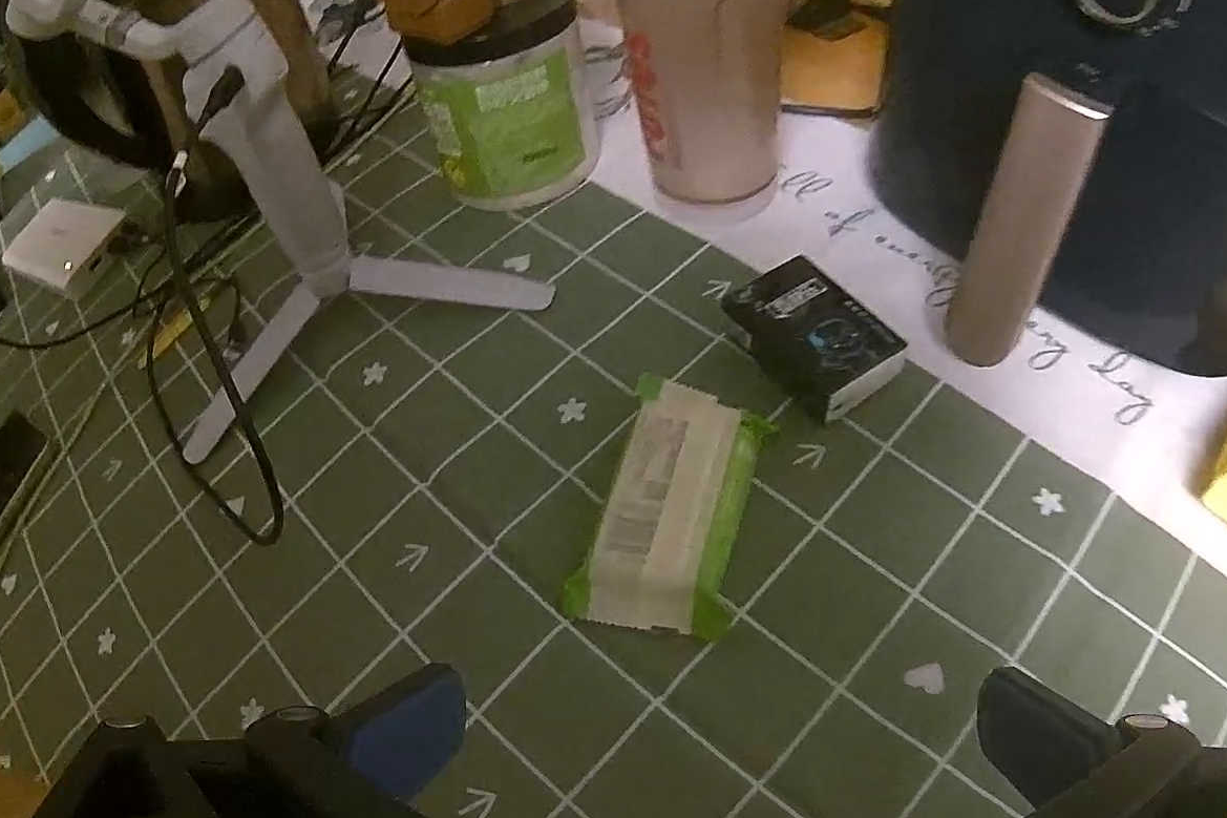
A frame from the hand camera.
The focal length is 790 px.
Q1. Which vertical direction in the frame gets the black small box @ (815, 347) over to the dark air fryer?
Options: down | up
A1. up

Q2. Is the black small box @ (815, 347) narrower than 30 mm or not?
Options: Yes | No
A2. No

Q3. Which horizontal direction in the frame leads the dark air fryer to the black small box @ (815, 347)?
Options: left | right
A3. left

